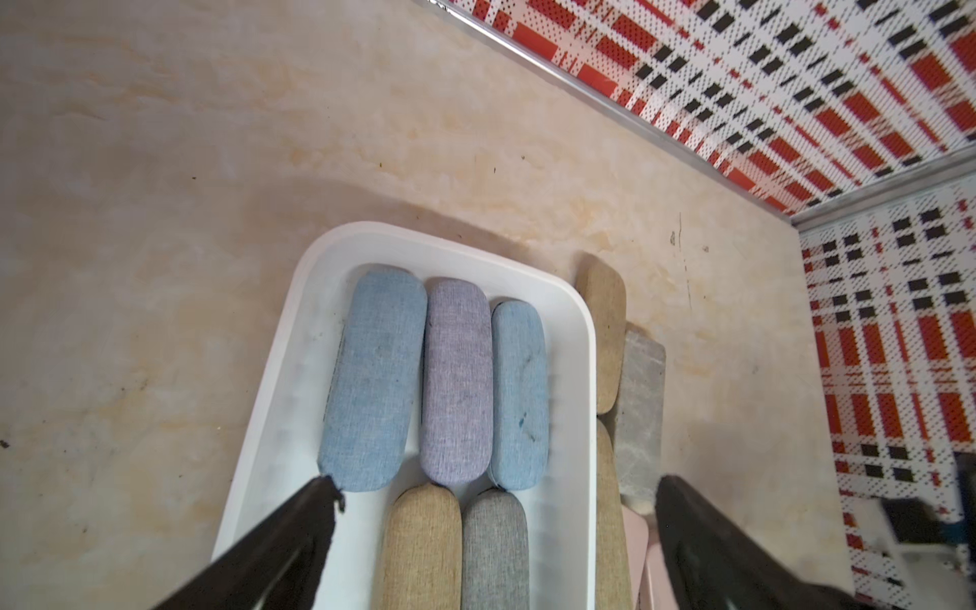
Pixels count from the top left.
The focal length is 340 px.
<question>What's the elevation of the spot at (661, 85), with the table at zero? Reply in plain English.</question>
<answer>Relative to the table, the height of the spot at (661, 85) is 2.9 cm.</answer>
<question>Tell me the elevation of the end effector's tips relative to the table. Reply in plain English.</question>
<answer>The tool tip's height over the table is 22.0 cm.</answer>
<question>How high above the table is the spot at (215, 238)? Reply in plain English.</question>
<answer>The spot at (215, 238) is 0.0 cm above the table.</answer>
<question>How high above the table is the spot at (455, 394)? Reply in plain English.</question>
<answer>The spot at (455, 394) is 4.2 cm above the table.</answer>
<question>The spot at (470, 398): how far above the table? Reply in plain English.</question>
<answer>Measured up from the table, the spot at (470, 398) is at 4.2 cm.</answer>
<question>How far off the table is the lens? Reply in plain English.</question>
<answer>The camera is 31.4 cm above the table.</answer>
